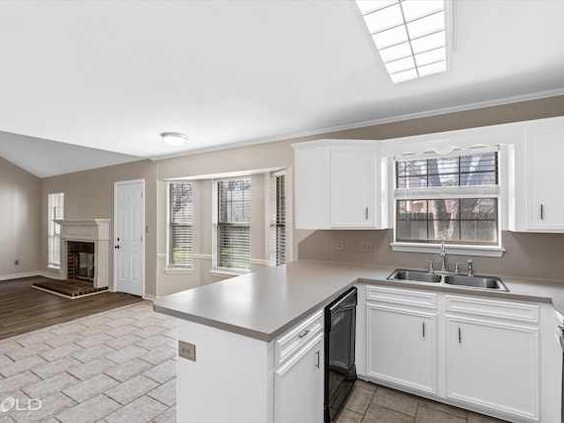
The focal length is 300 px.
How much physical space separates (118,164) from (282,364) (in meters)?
5.85

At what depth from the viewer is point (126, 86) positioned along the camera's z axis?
8.14ft

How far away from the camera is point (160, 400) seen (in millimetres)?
2452

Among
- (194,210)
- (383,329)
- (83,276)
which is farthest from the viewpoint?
(83,276)

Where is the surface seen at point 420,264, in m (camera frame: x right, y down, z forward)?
(1.41, 0.54, 2.95)

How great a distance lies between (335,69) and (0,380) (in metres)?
3.98

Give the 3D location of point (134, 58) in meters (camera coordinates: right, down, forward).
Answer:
(-1.00, -1.04, 2.04)

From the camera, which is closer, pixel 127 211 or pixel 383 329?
pixel 383 329

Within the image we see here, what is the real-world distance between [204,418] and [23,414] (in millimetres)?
1738

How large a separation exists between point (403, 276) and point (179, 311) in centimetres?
216

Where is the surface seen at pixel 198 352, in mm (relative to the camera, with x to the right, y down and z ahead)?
(-455, 774, 1639)

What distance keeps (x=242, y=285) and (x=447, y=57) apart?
2.18 m

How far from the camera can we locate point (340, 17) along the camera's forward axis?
1.56 meters

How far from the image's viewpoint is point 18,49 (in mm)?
1934

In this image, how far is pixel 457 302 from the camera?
7.26ft

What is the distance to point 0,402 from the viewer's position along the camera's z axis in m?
2.47

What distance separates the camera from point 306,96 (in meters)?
2.63

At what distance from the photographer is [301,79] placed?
2.31 m

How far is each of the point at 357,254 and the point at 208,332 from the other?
6.97 ft

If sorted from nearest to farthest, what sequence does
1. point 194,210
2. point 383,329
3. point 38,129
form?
point 383,329 → point 38,129 → point 194,210

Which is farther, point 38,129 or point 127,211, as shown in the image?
point 127,211

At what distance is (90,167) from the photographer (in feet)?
21.7

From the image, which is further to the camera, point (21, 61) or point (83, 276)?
point (83, 276)
